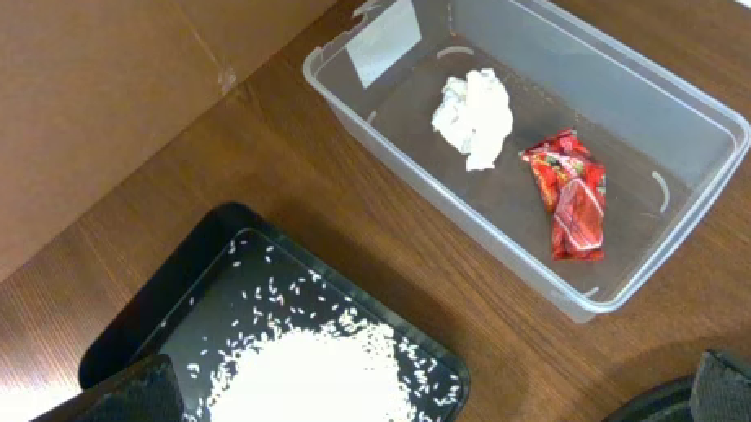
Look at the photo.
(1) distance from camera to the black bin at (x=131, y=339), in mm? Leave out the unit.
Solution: 431
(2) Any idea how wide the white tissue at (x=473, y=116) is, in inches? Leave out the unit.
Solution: 2.9
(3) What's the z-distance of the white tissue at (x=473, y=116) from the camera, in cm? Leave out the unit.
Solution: 48.4
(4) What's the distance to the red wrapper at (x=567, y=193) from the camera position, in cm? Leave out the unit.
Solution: 43.5
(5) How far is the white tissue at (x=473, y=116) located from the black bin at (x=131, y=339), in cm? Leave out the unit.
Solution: 34.6
